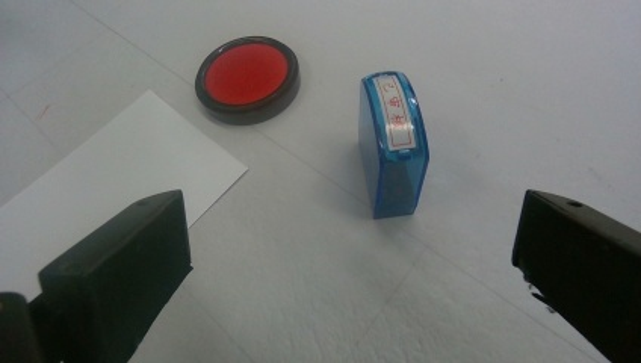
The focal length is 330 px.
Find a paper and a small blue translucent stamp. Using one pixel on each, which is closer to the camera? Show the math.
Paper: at (147, 156), depth ≈ 20.7 cm
Small blue translucent stamp: at (392, 139), depth ≈ 12.6 cm
Depths: 12.6 < 20.7
Answer: small blue translucent stamp
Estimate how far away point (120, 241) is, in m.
0.07
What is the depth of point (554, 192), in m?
0.17
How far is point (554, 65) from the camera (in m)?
0.20
